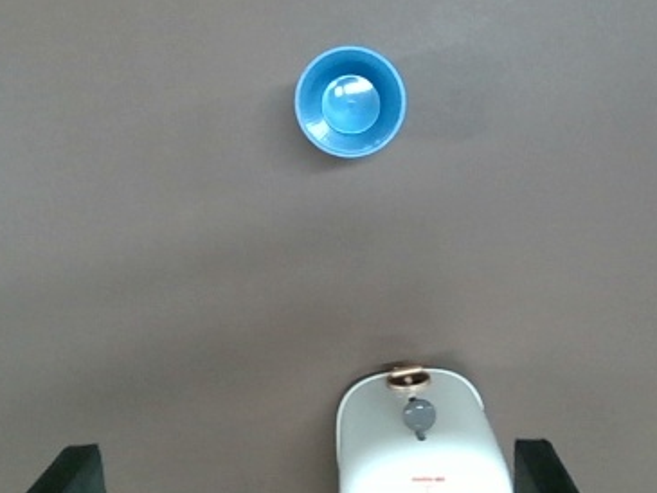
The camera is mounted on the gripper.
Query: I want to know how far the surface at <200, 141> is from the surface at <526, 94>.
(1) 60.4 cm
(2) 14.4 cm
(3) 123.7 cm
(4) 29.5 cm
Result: 4
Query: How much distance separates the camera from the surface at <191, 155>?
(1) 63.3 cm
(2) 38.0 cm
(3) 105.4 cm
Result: 1
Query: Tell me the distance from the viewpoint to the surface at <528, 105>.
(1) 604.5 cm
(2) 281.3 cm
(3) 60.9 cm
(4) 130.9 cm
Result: 3
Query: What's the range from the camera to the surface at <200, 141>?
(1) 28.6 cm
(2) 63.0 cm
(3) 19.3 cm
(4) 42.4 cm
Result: 2
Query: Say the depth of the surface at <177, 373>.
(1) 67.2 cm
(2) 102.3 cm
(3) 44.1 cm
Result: 1
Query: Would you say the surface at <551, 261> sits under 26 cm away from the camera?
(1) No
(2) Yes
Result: 1
